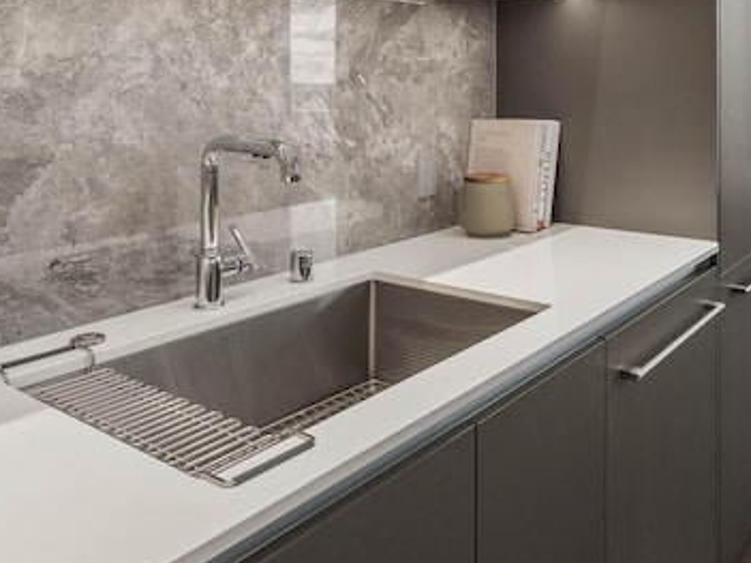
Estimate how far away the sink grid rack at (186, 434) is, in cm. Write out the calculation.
Edge pixels: (25, 389), (355, 405)
True size ~ 36.0 cm
Apparent size = sqrt((355 - 25)**2 + (405 - 389)**2) = 330 px
Focal length ~ 810 px
Distance = focal length * true size / apparent size = 810 * 36.0 / 330 = 88.4 cm
